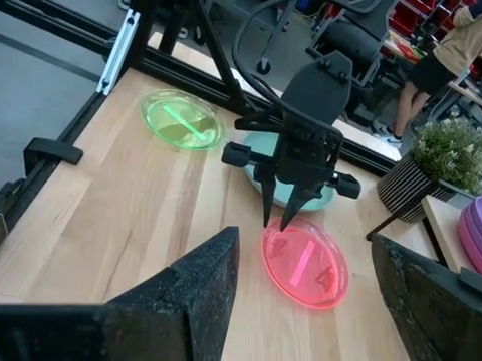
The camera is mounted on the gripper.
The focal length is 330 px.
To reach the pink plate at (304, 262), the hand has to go right.
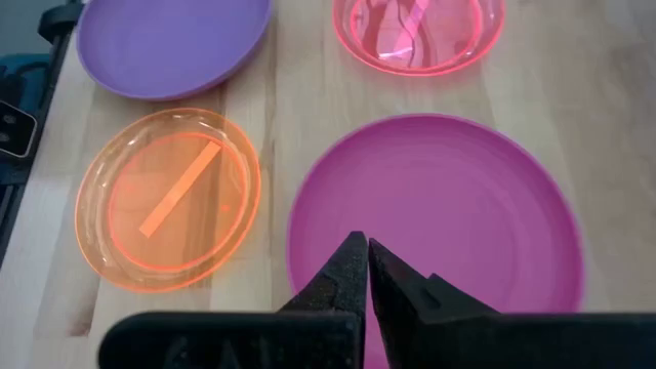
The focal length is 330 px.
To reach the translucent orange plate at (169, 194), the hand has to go left.
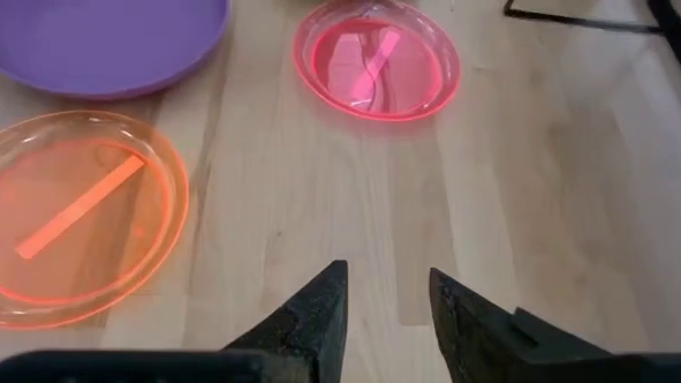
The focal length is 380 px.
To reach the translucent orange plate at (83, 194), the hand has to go left.
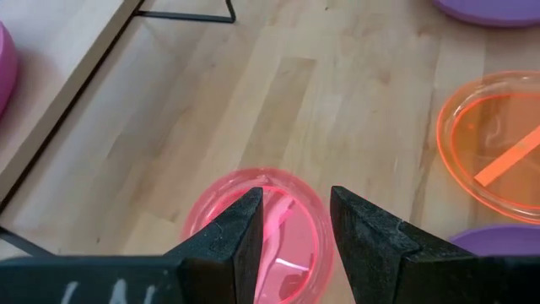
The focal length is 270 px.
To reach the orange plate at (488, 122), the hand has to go right.
